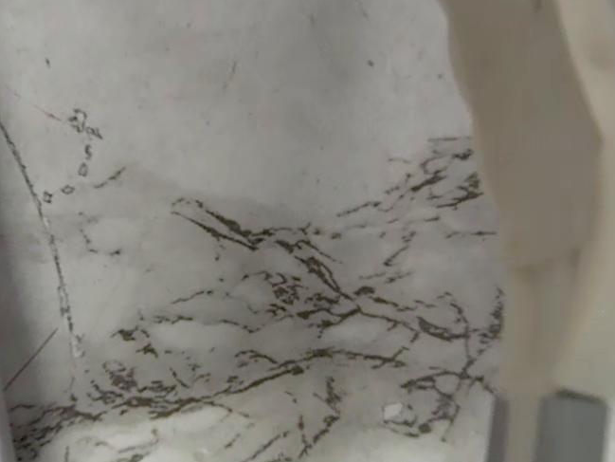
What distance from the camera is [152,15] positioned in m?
0.142

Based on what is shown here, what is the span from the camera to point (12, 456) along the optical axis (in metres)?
0.135

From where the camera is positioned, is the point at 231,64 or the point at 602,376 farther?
the point at 231,64

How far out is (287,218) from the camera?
14.3 centimetres

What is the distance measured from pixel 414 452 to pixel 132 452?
0.210 feet

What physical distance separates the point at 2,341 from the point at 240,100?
0.073 meters

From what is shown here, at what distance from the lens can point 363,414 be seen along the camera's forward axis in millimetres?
143

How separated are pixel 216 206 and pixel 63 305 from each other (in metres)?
0.040

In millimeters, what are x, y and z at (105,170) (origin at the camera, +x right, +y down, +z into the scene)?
(-46, -12, 140)

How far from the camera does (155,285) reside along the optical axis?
140mm

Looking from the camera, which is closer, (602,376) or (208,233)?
(602,376)

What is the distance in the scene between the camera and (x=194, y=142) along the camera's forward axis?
0.142m

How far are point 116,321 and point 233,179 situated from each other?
4.0 cm

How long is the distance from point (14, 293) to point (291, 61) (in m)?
0.078

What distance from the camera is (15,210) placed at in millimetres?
137

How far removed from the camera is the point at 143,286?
0.460 feet

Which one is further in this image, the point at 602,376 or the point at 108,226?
the point at 108,226

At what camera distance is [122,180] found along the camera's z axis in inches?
5.53

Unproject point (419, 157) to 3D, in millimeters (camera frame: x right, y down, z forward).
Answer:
(24, -15, 146)

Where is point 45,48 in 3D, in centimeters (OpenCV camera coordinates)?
(-5.9, -3.8, 14.0)
